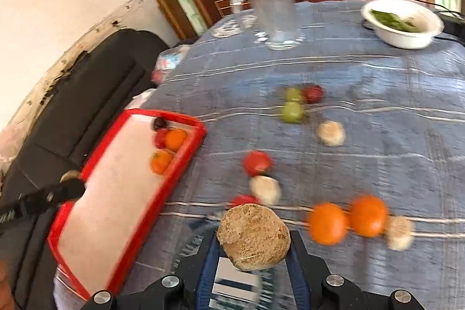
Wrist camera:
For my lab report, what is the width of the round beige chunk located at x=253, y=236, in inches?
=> 1.2 inches
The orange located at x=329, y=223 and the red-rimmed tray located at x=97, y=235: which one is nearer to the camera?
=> the orange
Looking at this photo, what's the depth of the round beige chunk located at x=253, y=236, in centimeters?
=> 10.9 centimeters
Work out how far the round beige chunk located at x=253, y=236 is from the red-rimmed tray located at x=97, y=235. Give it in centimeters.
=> 30.9 centimeters
